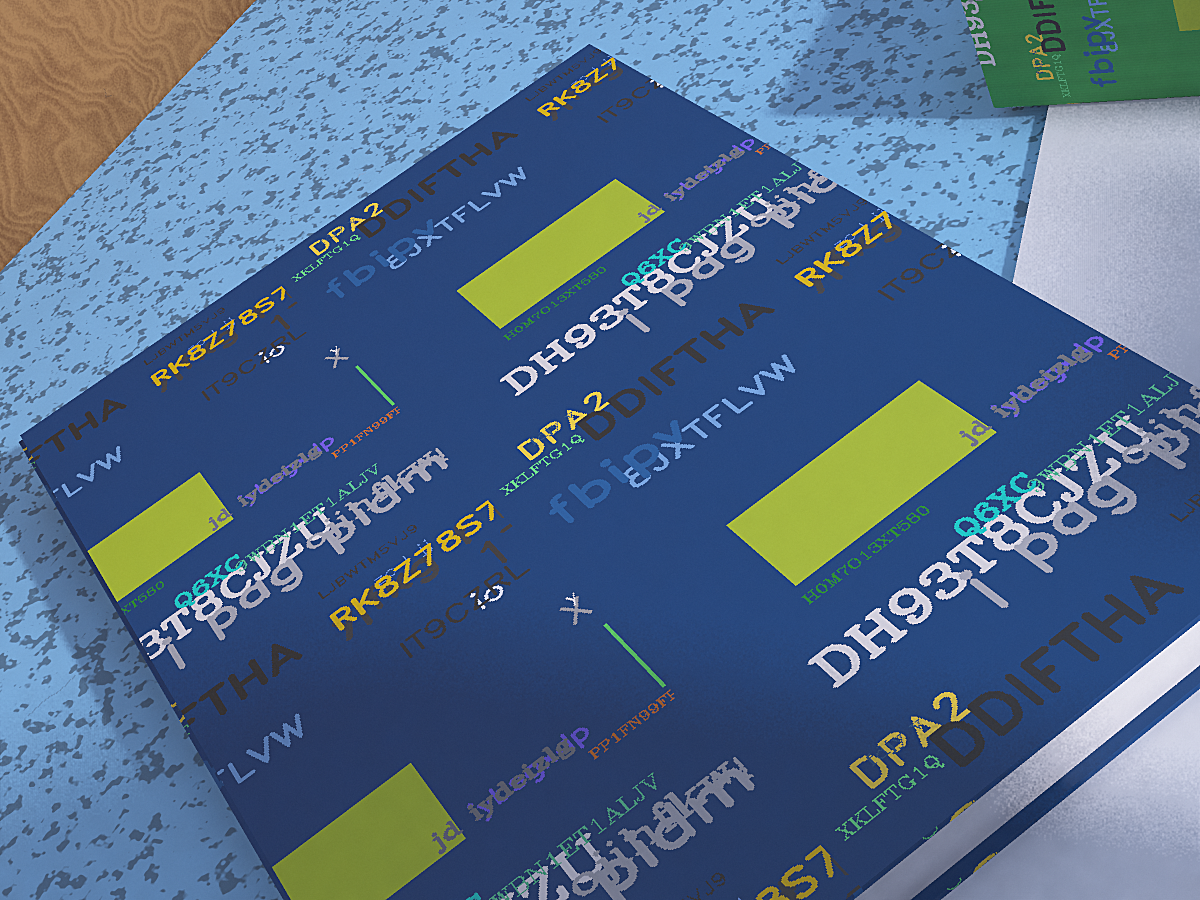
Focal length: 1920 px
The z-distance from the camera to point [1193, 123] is 12.5 in.
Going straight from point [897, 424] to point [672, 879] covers 3.1 in.
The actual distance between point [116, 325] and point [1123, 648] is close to 9.8 in.
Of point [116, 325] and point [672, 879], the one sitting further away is point [116, 325].
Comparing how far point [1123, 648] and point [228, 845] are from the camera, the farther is point [228, 845].
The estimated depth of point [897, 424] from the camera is 10.9 in.
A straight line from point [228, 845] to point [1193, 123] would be 7.6 in long.
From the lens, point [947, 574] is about 9.9 in away.
